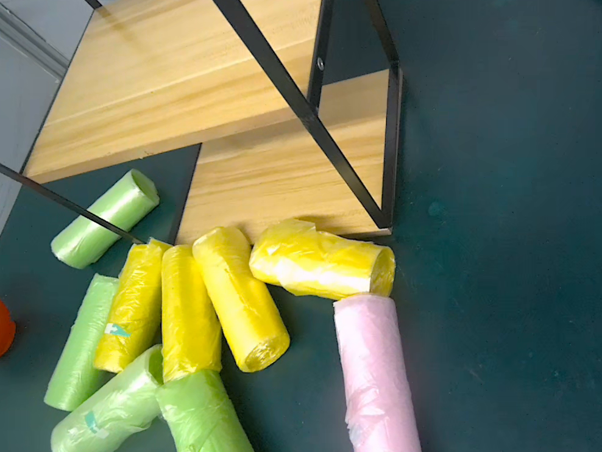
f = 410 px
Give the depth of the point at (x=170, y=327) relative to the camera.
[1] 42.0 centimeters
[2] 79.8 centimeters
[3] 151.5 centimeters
1
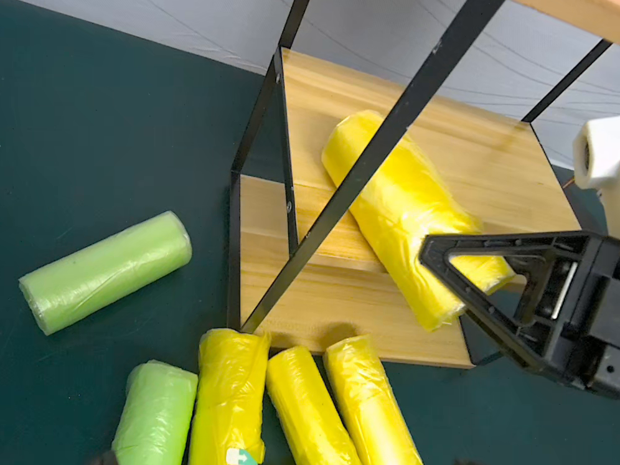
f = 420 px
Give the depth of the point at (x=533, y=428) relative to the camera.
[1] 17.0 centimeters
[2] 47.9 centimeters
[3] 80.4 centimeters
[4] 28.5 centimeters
2
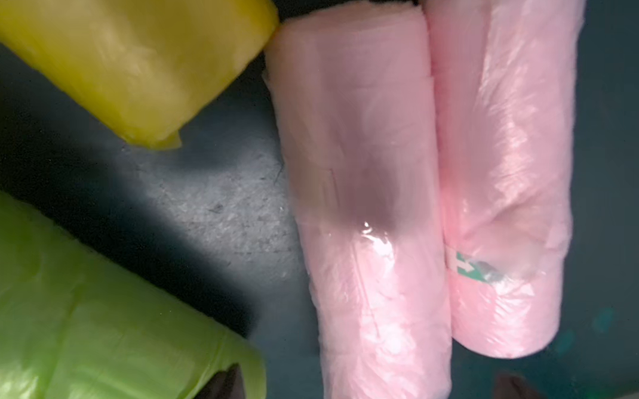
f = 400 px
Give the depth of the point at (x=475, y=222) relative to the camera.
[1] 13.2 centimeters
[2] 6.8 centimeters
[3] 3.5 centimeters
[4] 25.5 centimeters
1
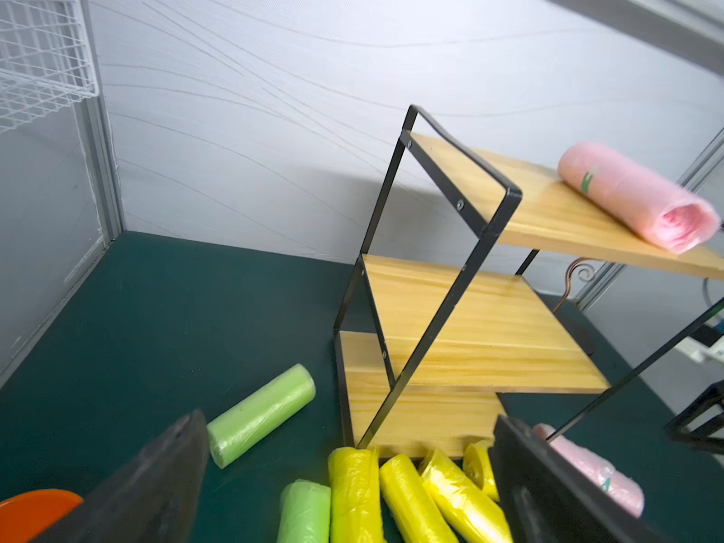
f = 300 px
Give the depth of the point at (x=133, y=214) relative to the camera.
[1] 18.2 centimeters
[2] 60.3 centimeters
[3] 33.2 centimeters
2
